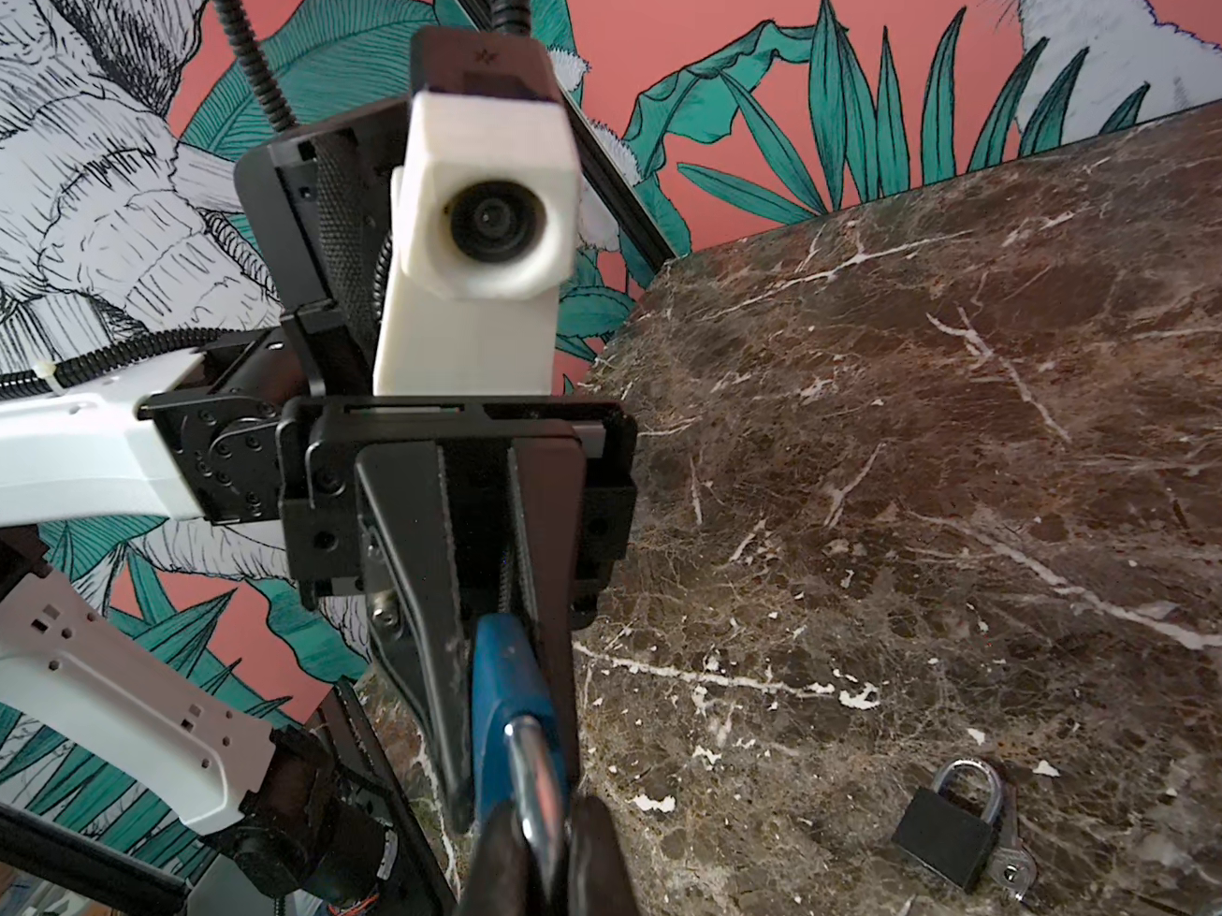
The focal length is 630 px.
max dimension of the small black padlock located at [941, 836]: 54mm
